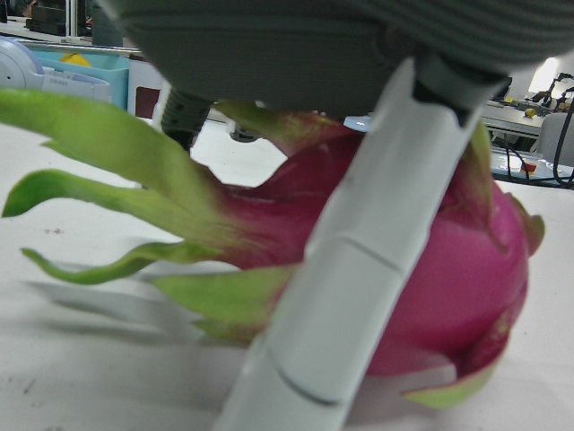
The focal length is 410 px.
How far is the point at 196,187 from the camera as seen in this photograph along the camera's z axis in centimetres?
11.6

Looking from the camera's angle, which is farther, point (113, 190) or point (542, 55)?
point (113, 190)

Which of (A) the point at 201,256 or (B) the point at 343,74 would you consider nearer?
(B) the point at 343,74

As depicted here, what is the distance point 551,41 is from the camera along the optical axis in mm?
61

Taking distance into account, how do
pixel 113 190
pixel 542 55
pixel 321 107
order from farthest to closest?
pixel 113 190 > pixel 321 107 > pixel 542 55

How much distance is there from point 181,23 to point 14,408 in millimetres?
111

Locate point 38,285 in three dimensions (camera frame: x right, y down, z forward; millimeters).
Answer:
(-100, 28, 164)

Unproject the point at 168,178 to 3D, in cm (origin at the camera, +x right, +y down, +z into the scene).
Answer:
(-3.3, -1.0, 11.4)

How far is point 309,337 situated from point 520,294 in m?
0.098

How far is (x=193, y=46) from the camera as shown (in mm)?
78

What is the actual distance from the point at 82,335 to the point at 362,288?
0.387 ft

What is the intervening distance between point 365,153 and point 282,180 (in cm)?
5.5

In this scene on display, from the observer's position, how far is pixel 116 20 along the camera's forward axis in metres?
0.076

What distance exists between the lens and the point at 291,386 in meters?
0.063

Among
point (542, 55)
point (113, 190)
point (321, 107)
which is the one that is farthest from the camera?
point (113, 190)

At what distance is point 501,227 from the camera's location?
4.66 inches

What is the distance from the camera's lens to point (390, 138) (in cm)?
6.8

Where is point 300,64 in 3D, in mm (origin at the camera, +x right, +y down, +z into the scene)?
(2, -29, 80)

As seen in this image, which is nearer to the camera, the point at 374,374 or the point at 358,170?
the point at 358,170

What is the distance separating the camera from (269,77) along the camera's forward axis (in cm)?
8.5

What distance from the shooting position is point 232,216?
11.8cm

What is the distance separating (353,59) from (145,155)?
0.202 ft
